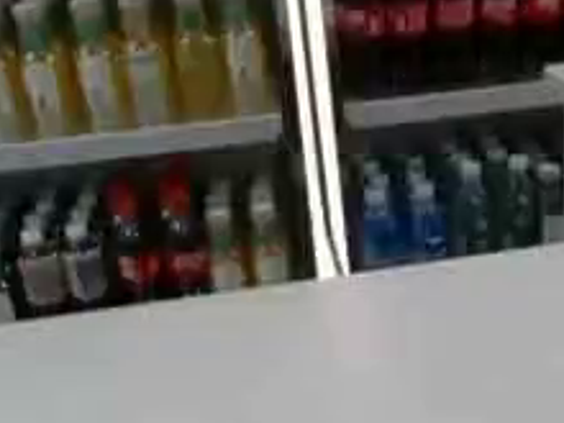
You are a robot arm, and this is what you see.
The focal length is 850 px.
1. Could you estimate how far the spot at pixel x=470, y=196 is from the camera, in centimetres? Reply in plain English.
The camera is separated from the spot at pixel x=470, y=196 by 135.8 centimetres.
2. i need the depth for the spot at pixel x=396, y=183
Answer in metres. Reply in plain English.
The spot at pixel x=396, y=183 sits 1.450 metres from the camera.
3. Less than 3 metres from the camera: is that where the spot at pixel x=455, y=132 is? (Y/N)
Y
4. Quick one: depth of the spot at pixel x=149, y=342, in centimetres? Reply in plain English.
Looking through the camera, the spot at pixel x=149, y=342 is about 55.2 centimetres away.
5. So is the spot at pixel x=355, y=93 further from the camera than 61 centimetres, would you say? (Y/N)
Y
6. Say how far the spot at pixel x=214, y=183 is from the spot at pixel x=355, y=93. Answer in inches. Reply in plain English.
The distance separating the spot at pixel x=214, y=183 and the spot at pixel x=355, y=93 is roughly 12.2 inches.
